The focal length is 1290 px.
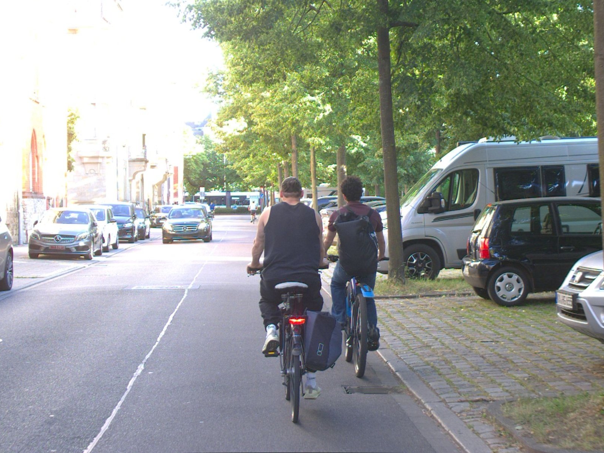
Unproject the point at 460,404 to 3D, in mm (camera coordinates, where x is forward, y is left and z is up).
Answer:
(9925, -1216, -1350)

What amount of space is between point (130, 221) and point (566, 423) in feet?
143

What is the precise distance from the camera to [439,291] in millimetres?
19956

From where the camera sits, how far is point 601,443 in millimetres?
7699

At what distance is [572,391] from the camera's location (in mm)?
10179

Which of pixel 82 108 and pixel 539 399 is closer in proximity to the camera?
pixel 539 399

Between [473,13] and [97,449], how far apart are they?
12.6 metres

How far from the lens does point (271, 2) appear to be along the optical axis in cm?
1869

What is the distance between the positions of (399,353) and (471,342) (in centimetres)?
97

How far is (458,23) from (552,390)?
1077cm

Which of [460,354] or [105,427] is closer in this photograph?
[105,427]

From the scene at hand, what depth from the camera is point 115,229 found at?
41.5 m

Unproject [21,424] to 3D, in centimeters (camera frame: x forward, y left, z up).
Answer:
(901, 196, -138)

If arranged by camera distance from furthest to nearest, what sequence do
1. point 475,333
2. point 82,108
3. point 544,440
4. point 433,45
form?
point 82,108 → point 433,45 → point 475,333 → point 544,440

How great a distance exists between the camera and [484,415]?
9.39 metres

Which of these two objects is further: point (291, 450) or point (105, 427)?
point (105, 427)

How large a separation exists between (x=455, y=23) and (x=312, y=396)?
38.7 ft

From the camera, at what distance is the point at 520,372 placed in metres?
11.4

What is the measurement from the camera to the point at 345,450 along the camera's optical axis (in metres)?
8.21

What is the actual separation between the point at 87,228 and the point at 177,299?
17.0 m

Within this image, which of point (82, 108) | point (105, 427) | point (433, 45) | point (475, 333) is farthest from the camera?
point (82, 108)

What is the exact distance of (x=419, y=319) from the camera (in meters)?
16.3

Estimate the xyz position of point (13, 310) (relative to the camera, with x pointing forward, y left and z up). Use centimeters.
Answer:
(1868, 418, -120)
